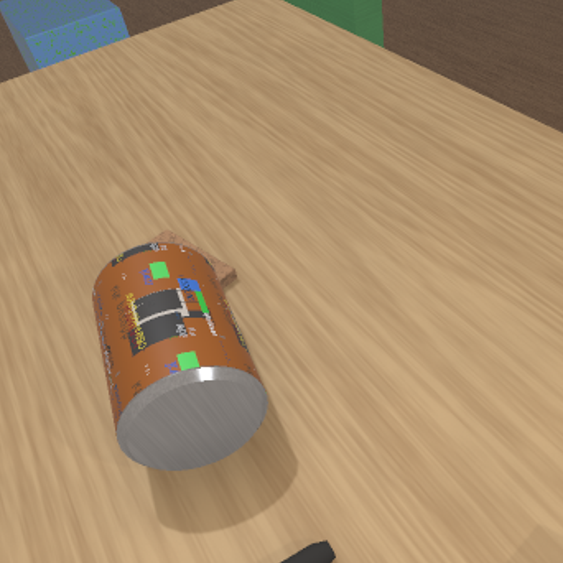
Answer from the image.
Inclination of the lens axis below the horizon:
42°
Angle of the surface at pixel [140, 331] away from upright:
76°
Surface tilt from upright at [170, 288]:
73°
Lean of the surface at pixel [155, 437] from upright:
0°
